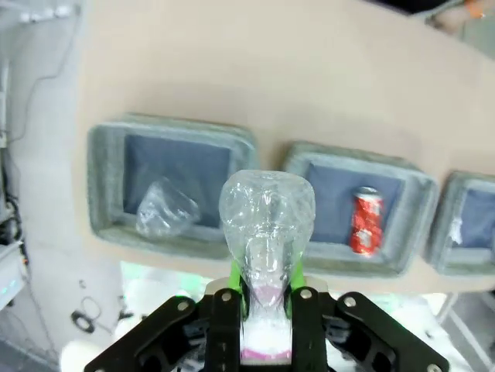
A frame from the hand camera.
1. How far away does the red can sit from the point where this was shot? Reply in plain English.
Around 48.6 centimeters.
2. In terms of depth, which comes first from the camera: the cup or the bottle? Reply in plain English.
The bottle is closest.
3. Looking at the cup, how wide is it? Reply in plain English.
Something like 9.5 centimeters.
